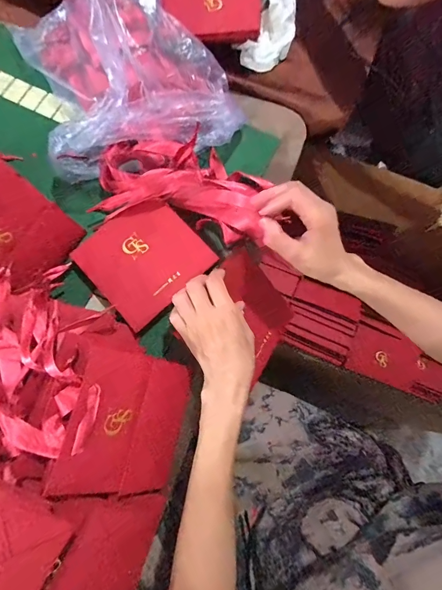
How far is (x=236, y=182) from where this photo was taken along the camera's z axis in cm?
45.7

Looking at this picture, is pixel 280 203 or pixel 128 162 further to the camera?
pixel 128 162

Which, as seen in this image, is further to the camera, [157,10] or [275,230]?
[157,10]

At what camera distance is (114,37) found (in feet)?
1.412

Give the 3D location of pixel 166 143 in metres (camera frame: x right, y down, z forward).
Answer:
(-0.073, -0.203, 0.447)

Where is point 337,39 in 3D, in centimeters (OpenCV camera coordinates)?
(19.8, -43.4, 56.6)

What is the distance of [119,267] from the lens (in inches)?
16.71

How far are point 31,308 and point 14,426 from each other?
0.119 metres

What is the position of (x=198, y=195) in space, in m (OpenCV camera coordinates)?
(-0.030, -0.134, 0.447)

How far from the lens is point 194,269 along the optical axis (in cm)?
42.4

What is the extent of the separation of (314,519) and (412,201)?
1.769ft

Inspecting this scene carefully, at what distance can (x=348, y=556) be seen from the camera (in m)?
0.339

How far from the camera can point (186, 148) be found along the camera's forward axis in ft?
1.411

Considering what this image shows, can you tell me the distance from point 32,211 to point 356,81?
564mm

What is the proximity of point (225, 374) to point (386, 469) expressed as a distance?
12.08 inches

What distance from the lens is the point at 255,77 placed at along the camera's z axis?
1.678ft

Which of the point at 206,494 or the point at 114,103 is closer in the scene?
the point at 206,494

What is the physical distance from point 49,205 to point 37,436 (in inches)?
10.86

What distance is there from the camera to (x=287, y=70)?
517 mm

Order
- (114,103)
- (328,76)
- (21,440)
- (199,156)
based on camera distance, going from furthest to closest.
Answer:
(328,76) → (199,156) → (114,103) → (21,440)

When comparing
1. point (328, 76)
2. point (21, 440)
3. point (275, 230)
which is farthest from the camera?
point (328, 76)

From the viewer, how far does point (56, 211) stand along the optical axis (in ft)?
1.408

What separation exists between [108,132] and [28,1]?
393 mm
